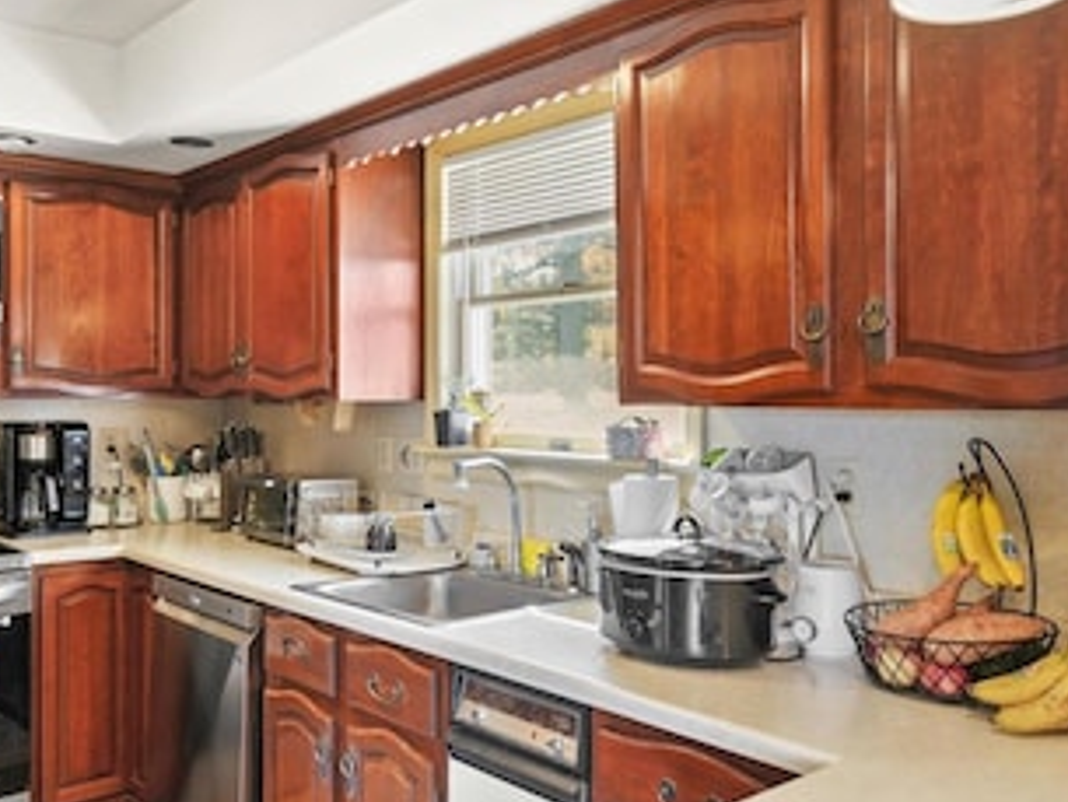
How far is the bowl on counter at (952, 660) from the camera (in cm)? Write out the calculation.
Opposite edges: (846, 625), (1057, 642)
Physical size ≈ 33.1 cm
Apparent size = √((1057 − 846)² + (642 − 625)²) = 212 px
Focal length ≈ 1080 px
Distance from the camera = focal length × physical size / apparent size = 1080 × 33.1 / 212 = 168.6 cm
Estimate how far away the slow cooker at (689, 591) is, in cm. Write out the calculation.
Opposite edges: (597, 599), (785, 599)
Physical size ≈ 32.8 cm
Apparent size = 785 − 597 = 188 px
Distance from the camera = focal length × physical size / apparent size = 1080 × 32.8 / 188 = 188.4 cm
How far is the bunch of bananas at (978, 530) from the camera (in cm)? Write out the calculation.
Opposite edges: (960, 472), (1001, 590)
Physical size ≈ 21.8 cm
Apparent size = √((1001 − 960)² + (590 − 472)²) = 125 px
Distance from the camera = focal length × physical size / apparent size = 1080 × 21.8 / 125 = 188.4 cm
